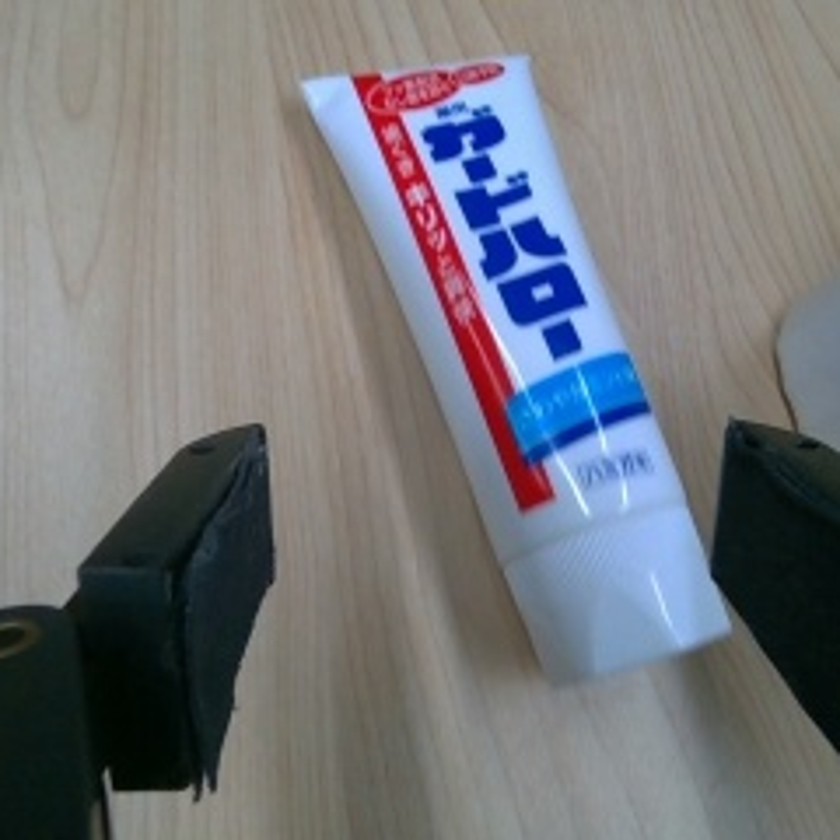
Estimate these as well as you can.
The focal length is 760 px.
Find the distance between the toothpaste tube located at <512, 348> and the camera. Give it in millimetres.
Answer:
Roughly 154 millimetres.
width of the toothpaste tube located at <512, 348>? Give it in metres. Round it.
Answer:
Approximately 0.04 metres.
